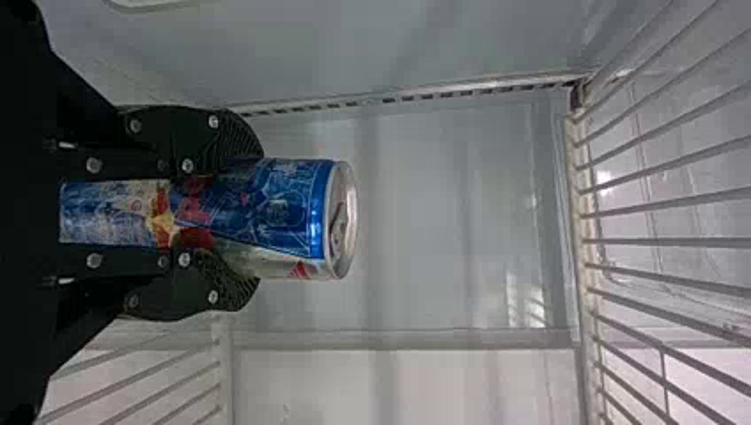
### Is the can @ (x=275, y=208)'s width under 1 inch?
Nope.

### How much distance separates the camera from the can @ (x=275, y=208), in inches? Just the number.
6.2

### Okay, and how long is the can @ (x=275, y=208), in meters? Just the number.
0.078

